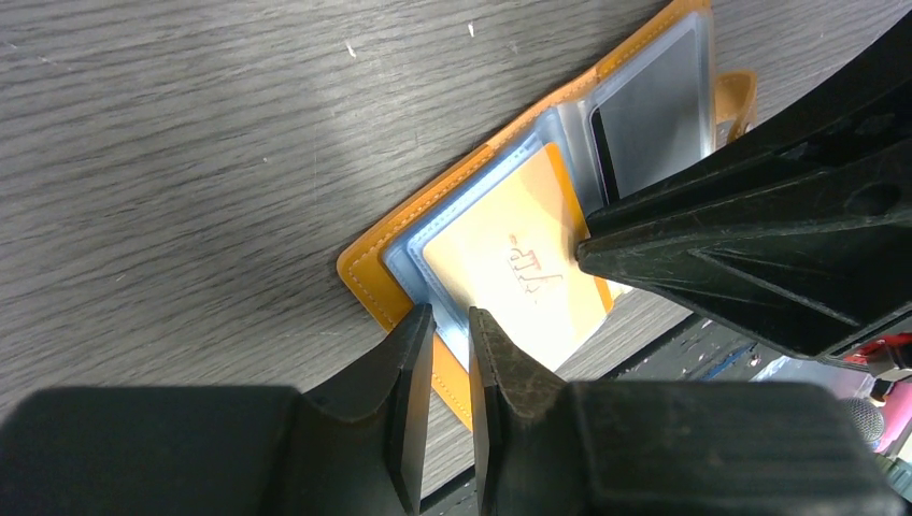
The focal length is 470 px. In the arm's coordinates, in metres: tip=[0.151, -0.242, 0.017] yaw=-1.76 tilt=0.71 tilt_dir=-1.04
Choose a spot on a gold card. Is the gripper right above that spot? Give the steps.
Gold card: pixel (498, 255)
Spot straight below the gripper: (445, 316)
Offset right in the picture ≈ 0.019 m
Offset up in the picture ≈ 0.018 m
Picture right, in the arm's axes = (cos(yaw), sin(yaw)) = (cos(-1.76), sin(-1.76)) = (-0.188, -0.982)
Picture up, in the arm's axes = (-sin(yaw), cos(yaw)) = (0.982, -0.188)
Move = offset right * picture right + offset up * picture up = 0.019 * (-0.188, -0.982) + 0.018 * (0.982, -0.188) = (0.014, -0.022) m
Target = tip + move = (0.151, -0.242) + (0.014, -0.022) = (0.165, -0.264) m
Distance to move = sqrt(0.014^2 + (-0.022)^2) = 0.026 m
Lined up (within 0.02 m)? 0.026 >= 0.02, so no
